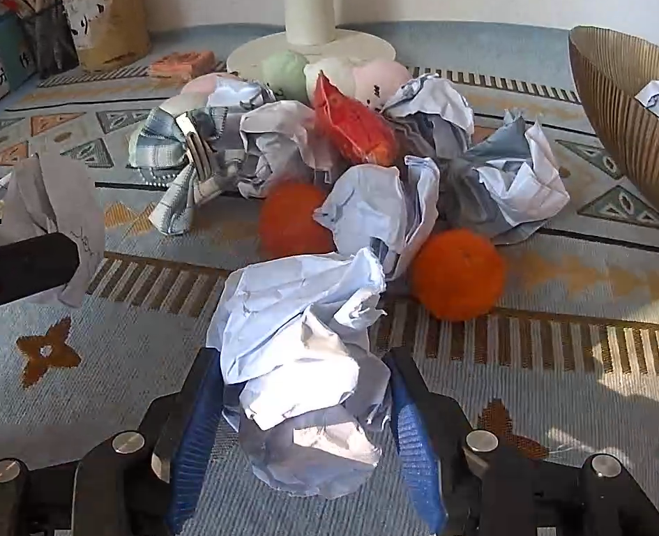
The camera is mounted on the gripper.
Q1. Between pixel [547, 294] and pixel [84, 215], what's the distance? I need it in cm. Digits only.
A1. 20.9

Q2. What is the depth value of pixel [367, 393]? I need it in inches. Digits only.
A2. 4.2

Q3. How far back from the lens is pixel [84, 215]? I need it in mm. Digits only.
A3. 147

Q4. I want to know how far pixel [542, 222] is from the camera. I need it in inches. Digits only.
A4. 8.3

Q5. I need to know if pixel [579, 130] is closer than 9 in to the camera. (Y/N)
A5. N

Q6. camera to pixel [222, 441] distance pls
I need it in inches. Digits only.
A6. 5.9

